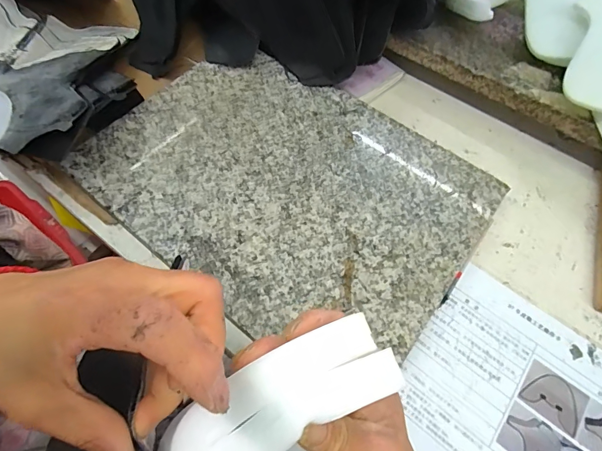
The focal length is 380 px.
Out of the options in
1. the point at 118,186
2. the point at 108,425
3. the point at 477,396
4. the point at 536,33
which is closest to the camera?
the point at 108,425

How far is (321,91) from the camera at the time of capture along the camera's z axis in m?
0.467

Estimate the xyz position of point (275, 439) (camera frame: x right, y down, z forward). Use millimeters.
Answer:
(-12, 96, 177)

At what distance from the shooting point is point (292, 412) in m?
0.182

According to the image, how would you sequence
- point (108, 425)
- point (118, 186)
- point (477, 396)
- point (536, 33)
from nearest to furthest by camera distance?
point (108, 425), point (477, 396), point (118, 186), point (536, 33)

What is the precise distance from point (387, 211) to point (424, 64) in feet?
0.735

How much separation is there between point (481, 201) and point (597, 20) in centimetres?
24.5

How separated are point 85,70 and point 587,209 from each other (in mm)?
590

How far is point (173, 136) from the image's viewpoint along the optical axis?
423mm

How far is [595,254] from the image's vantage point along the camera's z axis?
404 millimetres

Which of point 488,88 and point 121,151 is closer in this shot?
point 121,151

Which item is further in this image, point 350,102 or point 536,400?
point 350,102

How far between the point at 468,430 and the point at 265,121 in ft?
1.194

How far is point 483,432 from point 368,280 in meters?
0.154

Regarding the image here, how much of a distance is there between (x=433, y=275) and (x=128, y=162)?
1.102 ft

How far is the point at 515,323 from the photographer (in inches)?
14.69

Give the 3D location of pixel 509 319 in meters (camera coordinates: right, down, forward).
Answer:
(0.200, 0.089, 0.375)

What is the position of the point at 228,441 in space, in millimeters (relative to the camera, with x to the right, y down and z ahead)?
(-32, 96, 173)

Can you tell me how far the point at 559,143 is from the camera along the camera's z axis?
47.3 centimetres

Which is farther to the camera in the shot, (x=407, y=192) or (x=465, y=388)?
(x=407, y=192)

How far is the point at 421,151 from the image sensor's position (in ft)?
1.421

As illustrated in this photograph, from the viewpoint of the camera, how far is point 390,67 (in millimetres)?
501

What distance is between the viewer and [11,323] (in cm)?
14.9
